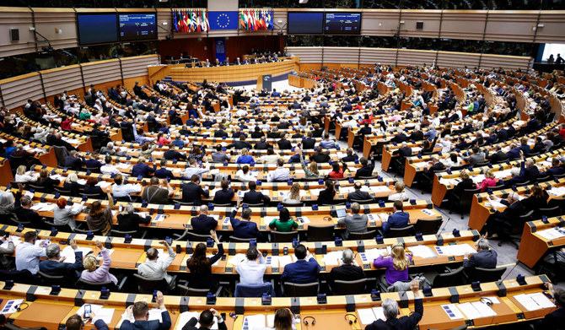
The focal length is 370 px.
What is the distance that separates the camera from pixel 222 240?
8695 mm

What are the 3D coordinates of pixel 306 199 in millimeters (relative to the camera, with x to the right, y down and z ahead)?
(613, 882, 9484)

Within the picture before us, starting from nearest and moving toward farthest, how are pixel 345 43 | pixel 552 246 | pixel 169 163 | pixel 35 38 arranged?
pixel 552 246 → pixel 169 163 → pixel 35 38 → pixel 345 43

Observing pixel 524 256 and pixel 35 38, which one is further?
pixel 35 38

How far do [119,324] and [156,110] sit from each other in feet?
51.4

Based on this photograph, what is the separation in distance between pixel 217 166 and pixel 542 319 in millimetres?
8700

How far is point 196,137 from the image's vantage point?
1488cm

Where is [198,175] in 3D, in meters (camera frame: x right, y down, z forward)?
(-2.30, 0.30, 10.20)

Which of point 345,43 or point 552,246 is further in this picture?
point 345,43

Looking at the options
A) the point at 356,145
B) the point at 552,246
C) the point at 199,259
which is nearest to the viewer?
the point at 199,259

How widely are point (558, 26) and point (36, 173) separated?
34.3m

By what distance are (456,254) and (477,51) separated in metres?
31.3

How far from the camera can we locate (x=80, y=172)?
11062mm

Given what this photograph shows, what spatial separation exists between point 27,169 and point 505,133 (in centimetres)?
1720

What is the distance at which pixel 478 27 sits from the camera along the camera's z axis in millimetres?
31750

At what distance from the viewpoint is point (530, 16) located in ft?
94.7

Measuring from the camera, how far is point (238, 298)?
5781mm

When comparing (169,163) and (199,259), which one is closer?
(199,259)

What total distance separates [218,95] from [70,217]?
17524mm

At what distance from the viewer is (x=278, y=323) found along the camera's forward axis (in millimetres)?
4656

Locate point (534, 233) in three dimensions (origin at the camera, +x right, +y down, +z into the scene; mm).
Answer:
(5389, 1462, 7957)

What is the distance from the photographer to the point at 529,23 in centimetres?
2905

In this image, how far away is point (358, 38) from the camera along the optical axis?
3831 centimetres
